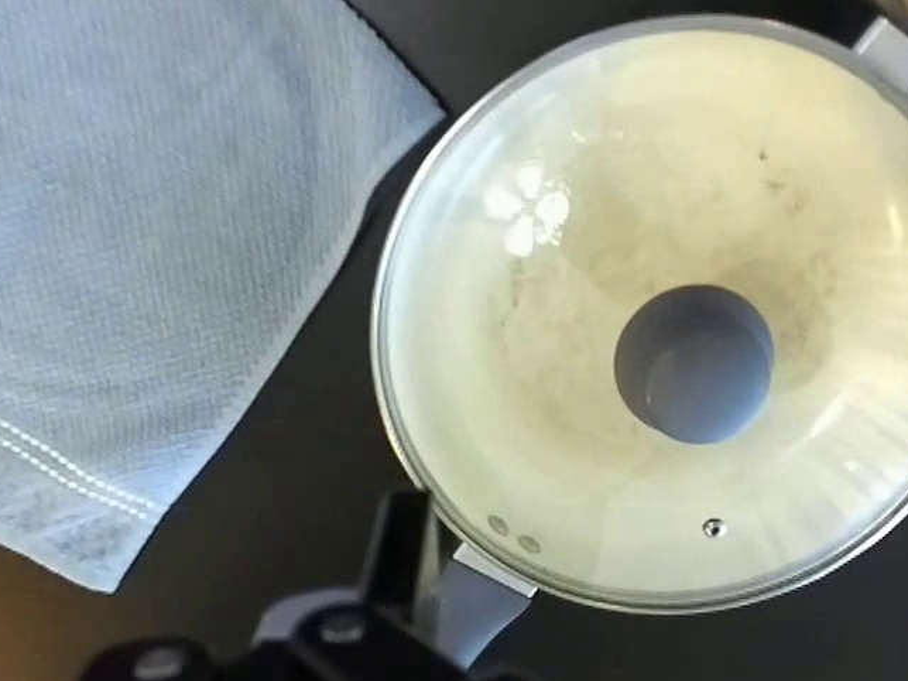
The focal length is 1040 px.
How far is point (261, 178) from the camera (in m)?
0.486
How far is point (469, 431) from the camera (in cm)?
51.8
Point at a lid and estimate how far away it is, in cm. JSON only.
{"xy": [687, 303], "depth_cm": 41.0}
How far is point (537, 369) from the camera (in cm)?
52.9
